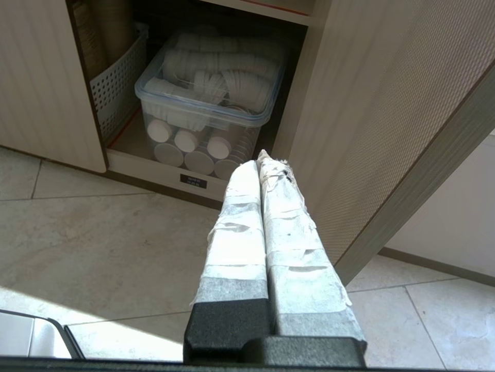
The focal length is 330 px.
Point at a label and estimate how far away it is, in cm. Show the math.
Pixel: (190, 180)
Endpoints: (180, 177), (206, 184)
Size in pixels = sqrt((206 - 180)^2 + (184 - 177)^2) = 27 px
Actual size: about 7.1 cm
Depth = focal length * actual size / size in pixels = 330 * 7.1 / 27 = 86.8 cm
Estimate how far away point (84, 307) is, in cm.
70.4
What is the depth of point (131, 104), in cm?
97.5
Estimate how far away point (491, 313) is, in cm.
80.5
